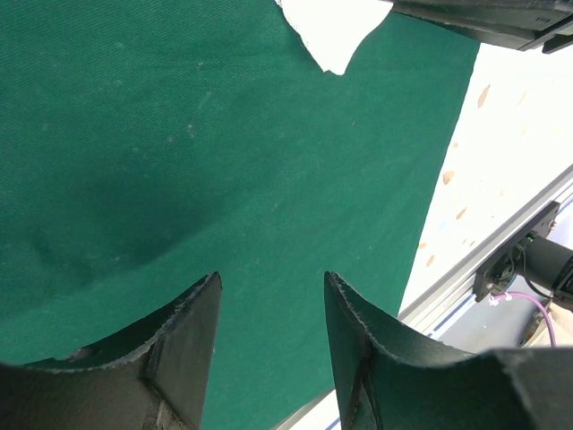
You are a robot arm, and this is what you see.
Question: Any idea how far the spot at [494, 250] is from the spot at [244, 59]?
A: 0.120m
B: 0.185m
C: 0.286m
D: 0.443m
Answer: D

Question: What's the depth to the spot at [343, 275]?
A: 0.267m
B: 0.137m
C: 0.519m
D: 0.071m
Answer: A

Question: Can you measure the spot at [528, 255] to the spot at [438, 124]?
A: 0.197m
B: 0.114m
C: 0.339m
Answer: C

Question: Estimate how far from the lens the spot at [244, 59] is.
A: 0.227m
B: 0.095m
C: 0.061m
D: 0.147m
Answer: D

Question: What's the depth to the spot at [494, 250]?
A: 0.700m
B: 0.462m
Answer: B

Question: Give me the range from the camera to the spot at [528, 255].
A: 0.729m
B: 1.109m
C: 0.479m
D: 0.315m
Answer: C

Question: Is the distance from the camera to the spot at [203, 177] greater than the distance to the spot at [375, 54]?
A: Yes
B: No
Answer: B

Question: In this photo, does the spot at [438, 124] lie less than 0.38m from the point the shot was taken from?
A: Yes
B: No
Answer: A

